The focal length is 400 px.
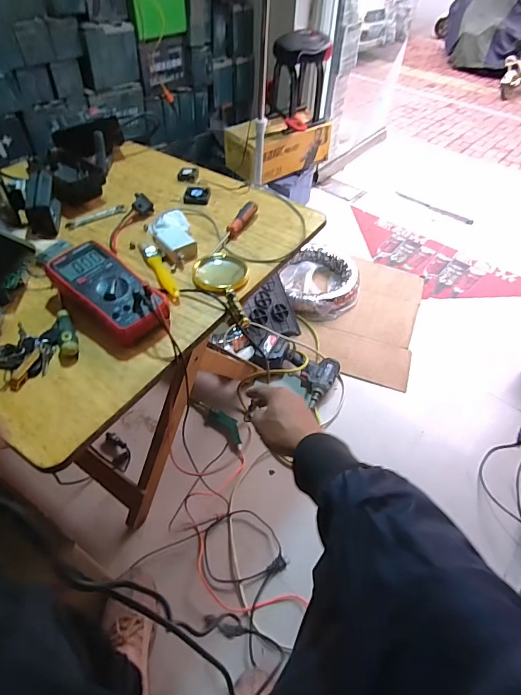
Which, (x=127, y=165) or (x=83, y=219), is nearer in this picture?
(x=83, y=219)

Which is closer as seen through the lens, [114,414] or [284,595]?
[114,414]

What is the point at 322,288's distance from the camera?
1433 millimetres

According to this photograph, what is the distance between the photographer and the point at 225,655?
74.9 cm

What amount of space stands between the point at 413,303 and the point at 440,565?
1252 millimetres

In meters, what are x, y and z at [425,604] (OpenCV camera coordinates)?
(0.111, 0.172, 0.266)

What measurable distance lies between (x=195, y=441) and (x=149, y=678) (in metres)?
0.511

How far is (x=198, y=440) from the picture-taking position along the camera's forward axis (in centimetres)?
109.9

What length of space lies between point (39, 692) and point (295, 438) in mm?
337

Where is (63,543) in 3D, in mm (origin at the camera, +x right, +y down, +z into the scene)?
(-302, 300, 608)

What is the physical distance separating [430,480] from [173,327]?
0.824 m

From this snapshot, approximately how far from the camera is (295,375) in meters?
1.181

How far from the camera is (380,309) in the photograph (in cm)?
138.6

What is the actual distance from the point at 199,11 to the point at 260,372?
132.0cm

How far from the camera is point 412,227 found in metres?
1.756

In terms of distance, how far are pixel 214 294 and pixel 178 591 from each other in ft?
2.051

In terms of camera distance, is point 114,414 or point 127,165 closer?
point 114,414

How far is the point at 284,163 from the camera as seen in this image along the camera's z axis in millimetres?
1595

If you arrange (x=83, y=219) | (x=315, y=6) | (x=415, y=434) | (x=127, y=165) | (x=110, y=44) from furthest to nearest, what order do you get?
(x=315, y=6) → (x=110, y=44) → (x=415, y=434) → (x=127, y=165) → (x=83, y=219)

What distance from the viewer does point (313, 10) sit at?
4.991ft

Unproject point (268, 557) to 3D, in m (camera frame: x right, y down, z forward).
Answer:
(0.018, 0.462, 0.874)

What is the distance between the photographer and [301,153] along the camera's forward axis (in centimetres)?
160.6

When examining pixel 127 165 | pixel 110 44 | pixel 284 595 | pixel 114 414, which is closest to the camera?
pixel 114 414
